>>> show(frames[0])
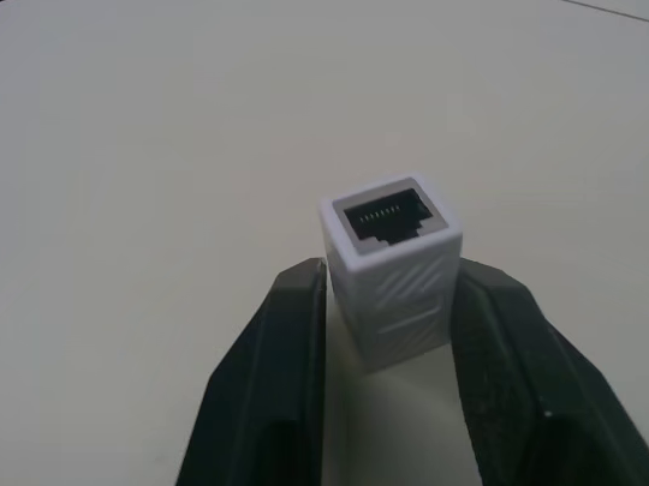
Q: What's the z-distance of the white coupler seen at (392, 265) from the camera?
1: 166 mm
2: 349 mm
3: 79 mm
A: 3
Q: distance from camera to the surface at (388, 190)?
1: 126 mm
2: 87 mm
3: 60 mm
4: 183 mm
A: 2
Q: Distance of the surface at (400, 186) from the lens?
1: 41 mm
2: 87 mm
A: 2
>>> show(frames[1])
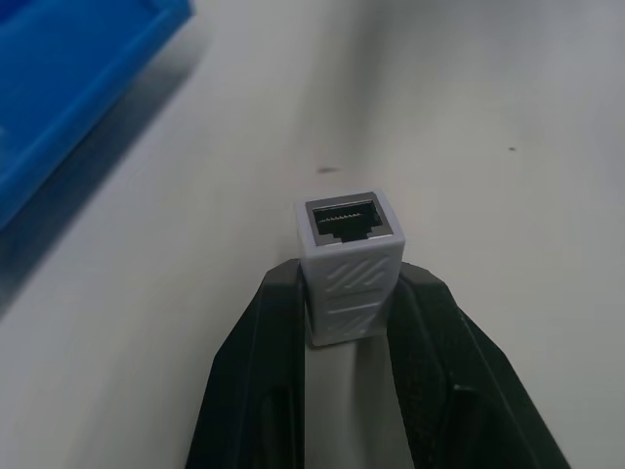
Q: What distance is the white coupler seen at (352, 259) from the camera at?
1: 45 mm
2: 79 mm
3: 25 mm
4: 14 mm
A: 2
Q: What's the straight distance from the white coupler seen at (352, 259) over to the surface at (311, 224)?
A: 12 mm
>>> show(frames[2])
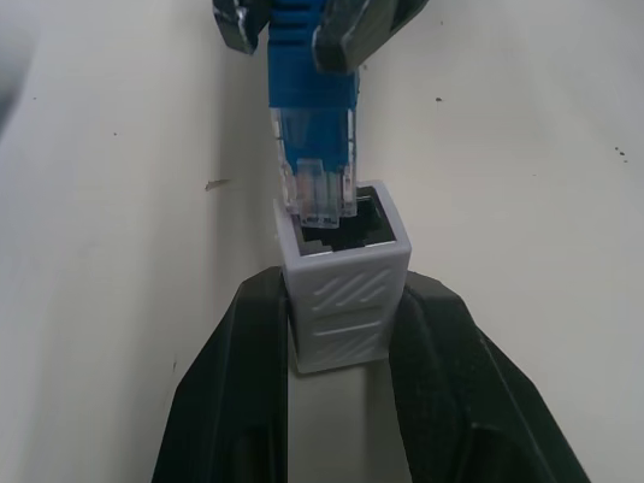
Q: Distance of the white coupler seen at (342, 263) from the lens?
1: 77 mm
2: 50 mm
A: 1
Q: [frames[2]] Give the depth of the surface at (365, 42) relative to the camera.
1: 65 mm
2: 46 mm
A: 1
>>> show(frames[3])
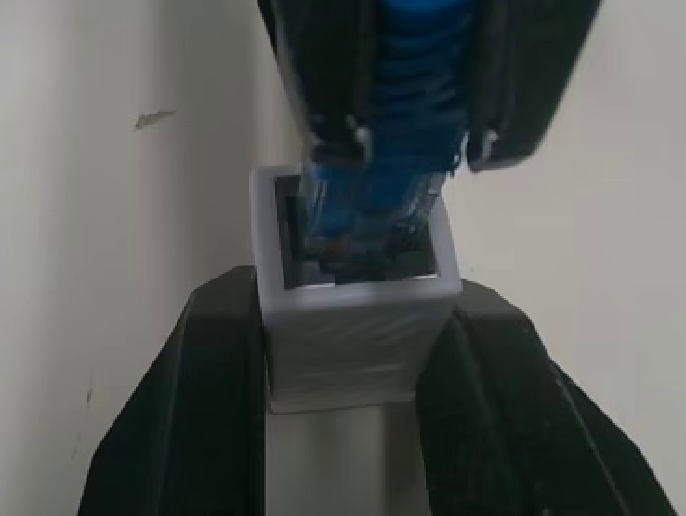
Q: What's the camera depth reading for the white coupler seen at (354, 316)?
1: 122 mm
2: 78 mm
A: 2
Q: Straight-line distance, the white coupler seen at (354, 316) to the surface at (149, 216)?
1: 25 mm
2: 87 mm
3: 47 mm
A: 3
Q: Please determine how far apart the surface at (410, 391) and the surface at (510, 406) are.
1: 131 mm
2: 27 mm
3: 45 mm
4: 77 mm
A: 2
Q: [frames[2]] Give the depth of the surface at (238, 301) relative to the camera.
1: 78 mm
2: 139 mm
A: 1
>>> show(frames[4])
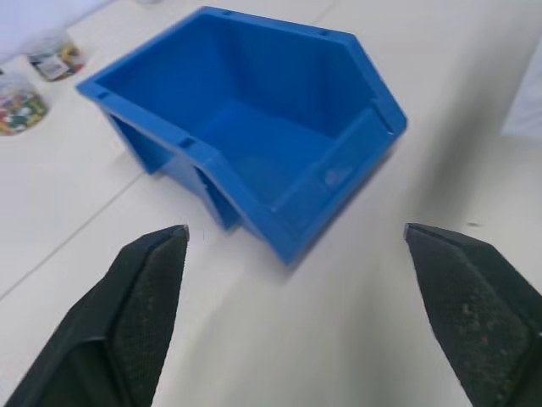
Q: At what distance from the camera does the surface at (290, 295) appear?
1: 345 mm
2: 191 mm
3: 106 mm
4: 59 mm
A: 2
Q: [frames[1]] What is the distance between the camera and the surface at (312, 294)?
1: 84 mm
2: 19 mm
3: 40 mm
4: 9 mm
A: 1
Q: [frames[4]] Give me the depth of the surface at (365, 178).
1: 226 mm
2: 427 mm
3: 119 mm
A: 1
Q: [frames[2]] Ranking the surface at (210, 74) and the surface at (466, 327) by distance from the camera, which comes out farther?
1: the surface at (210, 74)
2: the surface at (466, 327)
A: 1
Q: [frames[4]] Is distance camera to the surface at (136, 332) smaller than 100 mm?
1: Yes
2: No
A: 1
